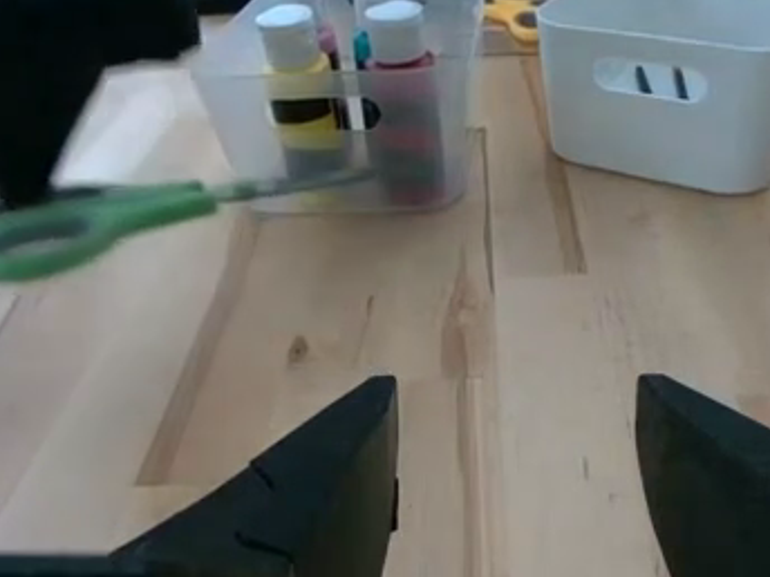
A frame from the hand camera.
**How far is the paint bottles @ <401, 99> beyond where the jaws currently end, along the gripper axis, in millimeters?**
Close to 257 millimeters.

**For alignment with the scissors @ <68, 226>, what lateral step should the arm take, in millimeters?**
Roughly 135 millimeters to the left for the scissors @ <68, 226>.

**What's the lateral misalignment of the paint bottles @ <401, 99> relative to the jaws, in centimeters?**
Best guess: 3.6 centimeters to the left.

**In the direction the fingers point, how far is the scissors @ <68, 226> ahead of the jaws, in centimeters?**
Around 12.8 centimeters forward.

